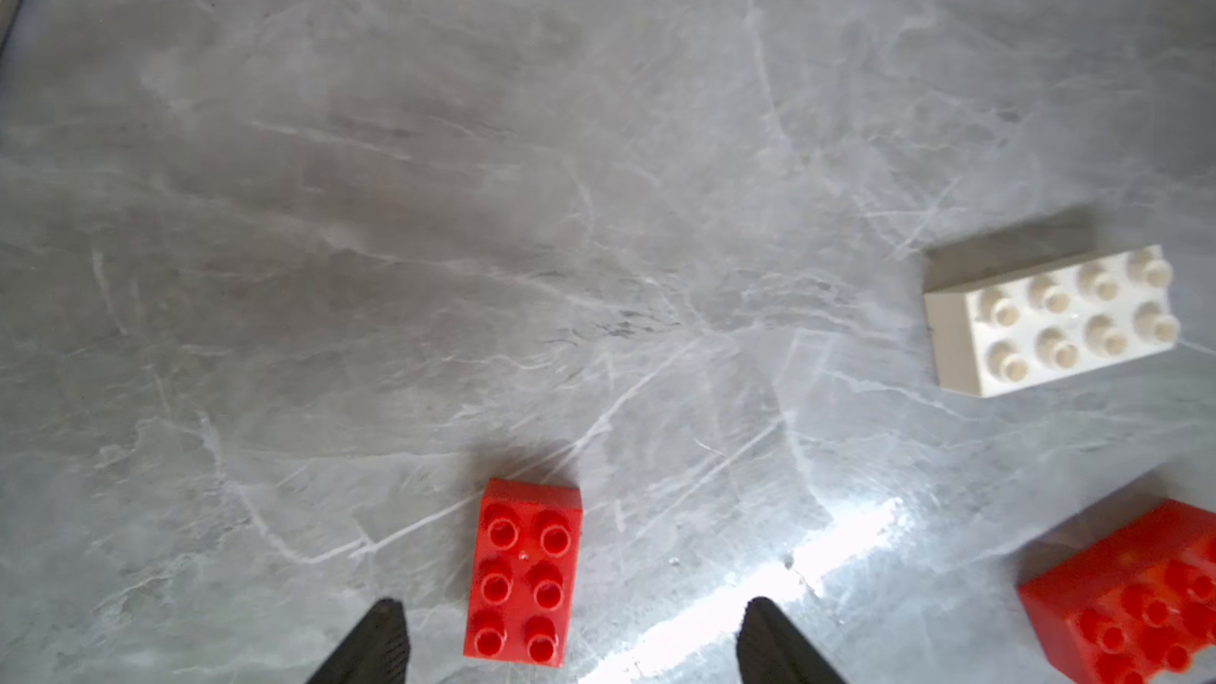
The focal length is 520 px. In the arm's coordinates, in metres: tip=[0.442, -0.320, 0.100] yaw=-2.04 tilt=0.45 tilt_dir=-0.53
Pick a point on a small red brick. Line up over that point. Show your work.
Small red brick: at (523, 573)
Spot straight below the gripper: (563, 507)
Gap right in the picture ≈ -0.012 m
Gap up in the picture ≈ -0.020 m
Picture right, in the arm's axes = (cos(yaw), sin(yaw)) = (cos(-2.04), sin(-2.04)) = (-0.452, -0.892)
Picture up, in the arm's axes = (-sin(yaw), cos(yaw)) = (0.892, -0.452)
Move = gap right × picture right + gap up × picture up = -0.012 × (-0.452, -0.892) + (-0.020) × (0.892, -0.452) = (-0.012, 0.020) m
New position = tip + move = (0.442, -0.320) + (-0.012, 0.020) = (0.430, -0.300) m
Distance to move = √((-0.012)² + 0.020²) = 0.023 m
Lined up to begin with (within 0.02 m)? 0.023 ≥ 0.02, so no
